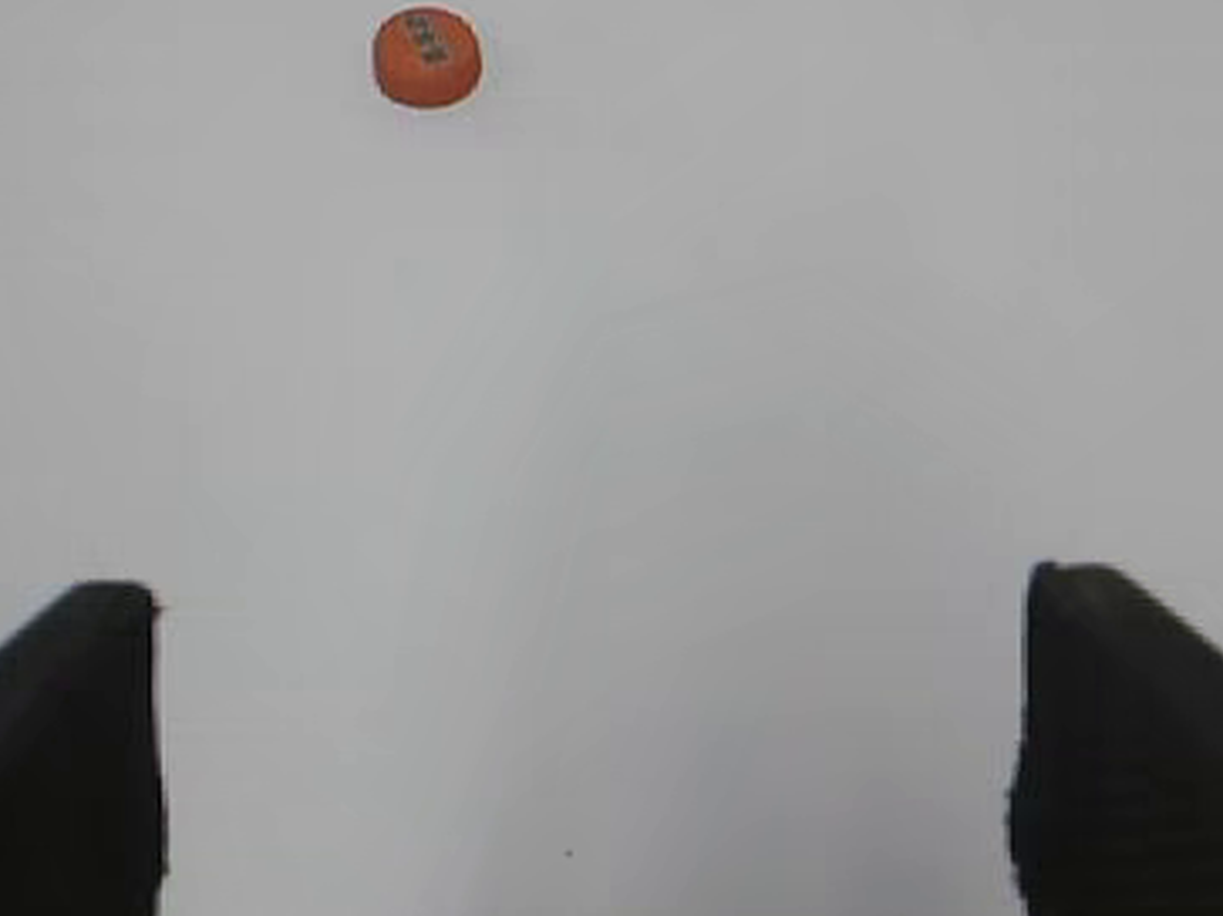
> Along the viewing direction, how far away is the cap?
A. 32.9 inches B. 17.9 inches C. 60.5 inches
B
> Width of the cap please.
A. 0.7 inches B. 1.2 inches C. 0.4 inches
B
